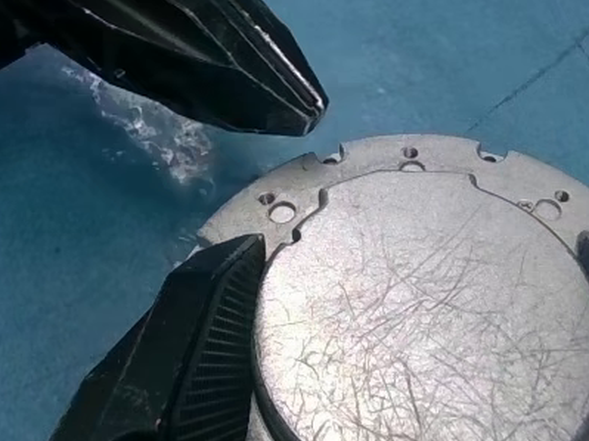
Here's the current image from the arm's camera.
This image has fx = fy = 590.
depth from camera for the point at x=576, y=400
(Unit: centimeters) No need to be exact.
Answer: 8 centimeters
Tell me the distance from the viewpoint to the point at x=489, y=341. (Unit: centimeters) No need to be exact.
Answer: 9 centimeters
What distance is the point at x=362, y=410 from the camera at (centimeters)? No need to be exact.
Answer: 8 centimeters
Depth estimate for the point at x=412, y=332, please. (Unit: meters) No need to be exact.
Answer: 0.09 meters
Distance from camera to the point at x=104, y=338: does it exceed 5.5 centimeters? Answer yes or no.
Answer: Yes
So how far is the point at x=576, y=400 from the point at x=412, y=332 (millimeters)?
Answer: 25 millimeters
